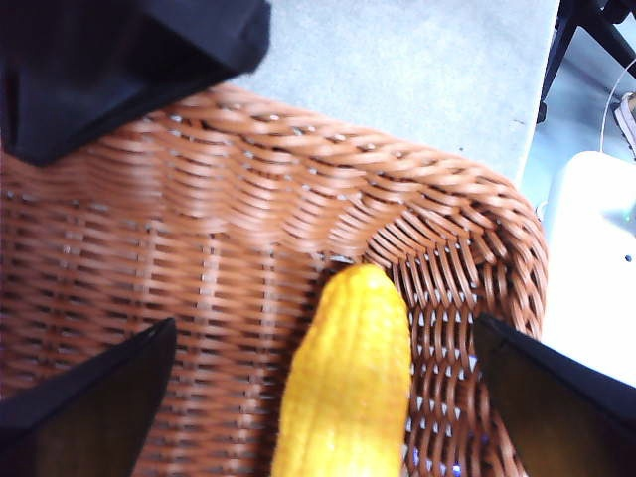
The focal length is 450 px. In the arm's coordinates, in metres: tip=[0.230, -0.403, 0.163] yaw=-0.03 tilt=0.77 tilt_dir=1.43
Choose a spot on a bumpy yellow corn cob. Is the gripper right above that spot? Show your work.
Bumpy yellow corn cob: at (347, 382)
Spot straight below the gripper: (316, 351)
Error right in the picture: about 0.011 m
Error up in the picture: about -0.012 m
Picture right, in the arm's axes = (cos(yaw), sin(yaw)) = (cos(-0.03), sin(-0.03)) = (1.000, -0.030)
Picture up, in the arm's axes = (-sin(yaw), cos(yaw)) = (0.030, 1.000)
Move = error right * picture right + error up * picture up = 0.011 * (1.000, -0.030) + (-0.012) * (0.030, 1.000) = (0.011, -0.012) m
New position = tip + move = (0.230, -0.403) + (0.011, -0.012) = (0.241, -0.415) m
Distance to move = sqrt(0.011^2 + (-0.012)^2) = 0.016 m
Lined up (within 0.02 m)? 0.016 < 0.02, so yes
